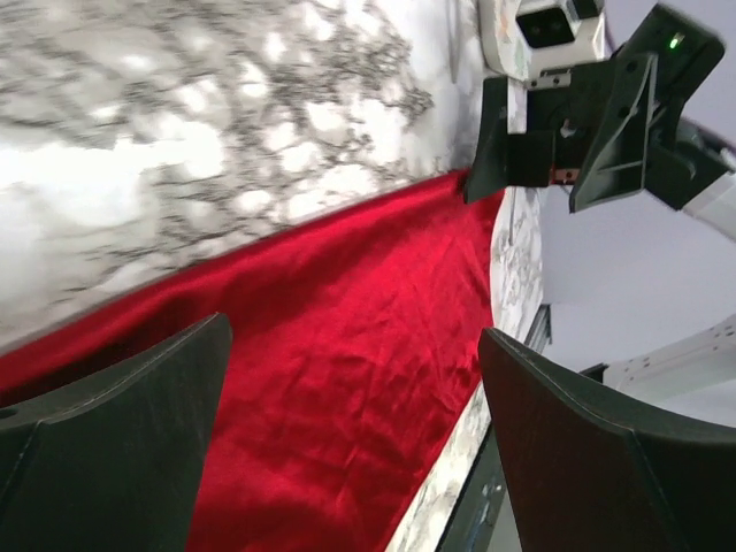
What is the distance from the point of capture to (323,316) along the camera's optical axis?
0.778ft

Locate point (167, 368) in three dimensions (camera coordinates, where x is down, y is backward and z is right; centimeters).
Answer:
(2.0, -10.5, -4.8)

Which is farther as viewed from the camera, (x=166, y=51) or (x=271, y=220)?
(x=271, y=220)

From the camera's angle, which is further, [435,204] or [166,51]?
[435,204]

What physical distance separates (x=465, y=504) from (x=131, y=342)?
0.442 meters

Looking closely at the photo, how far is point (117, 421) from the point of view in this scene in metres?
0.085

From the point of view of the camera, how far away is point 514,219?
0.671 metres

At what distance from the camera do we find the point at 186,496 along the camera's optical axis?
11.6cm

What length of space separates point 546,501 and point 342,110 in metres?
0.218

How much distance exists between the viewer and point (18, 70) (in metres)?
0.115

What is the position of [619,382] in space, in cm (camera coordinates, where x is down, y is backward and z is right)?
(14.0, -62.1, 34.5)

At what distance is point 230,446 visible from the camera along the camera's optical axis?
181 millimetres

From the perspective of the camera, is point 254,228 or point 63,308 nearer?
point 63,308

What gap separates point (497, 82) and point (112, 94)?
342mm

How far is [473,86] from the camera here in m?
0.469

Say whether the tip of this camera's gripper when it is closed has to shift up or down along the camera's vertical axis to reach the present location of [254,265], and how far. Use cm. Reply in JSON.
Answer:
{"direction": "up", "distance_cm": 2.6}

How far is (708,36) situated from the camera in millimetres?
361

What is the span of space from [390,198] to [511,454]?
0.211m

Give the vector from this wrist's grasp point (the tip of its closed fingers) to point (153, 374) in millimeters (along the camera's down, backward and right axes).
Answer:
(2, 50, -42)

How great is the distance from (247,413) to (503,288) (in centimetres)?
48.0

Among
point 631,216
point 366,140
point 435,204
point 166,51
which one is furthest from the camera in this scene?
point 631,216

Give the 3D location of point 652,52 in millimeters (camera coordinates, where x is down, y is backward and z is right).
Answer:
(-195, -379, 240)

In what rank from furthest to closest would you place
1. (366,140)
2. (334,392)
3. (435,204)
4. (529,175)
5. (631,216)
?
(631,216), (529,175), (435,204), (366,140), (334,392)

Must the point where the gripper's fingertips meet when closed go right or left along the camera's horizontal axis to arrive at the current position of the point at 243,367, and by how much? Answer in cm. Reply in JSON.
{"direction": "left", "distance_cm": 4.7}

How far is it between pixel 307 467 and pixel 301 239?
0.114 meters

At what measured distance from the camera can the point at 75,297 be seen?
128 mm

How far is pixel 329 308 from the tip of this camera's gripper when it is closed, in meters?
0.095
